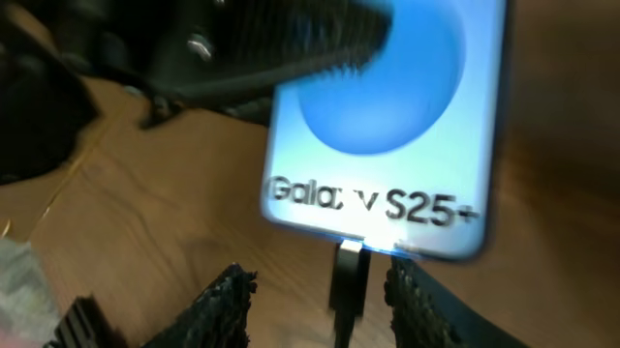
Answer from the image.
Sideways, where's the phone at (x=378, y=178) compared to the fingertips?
right: 22 millimetres
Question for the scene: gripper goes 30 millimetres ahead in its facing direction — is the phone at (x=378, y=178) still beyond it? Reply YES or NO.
NO
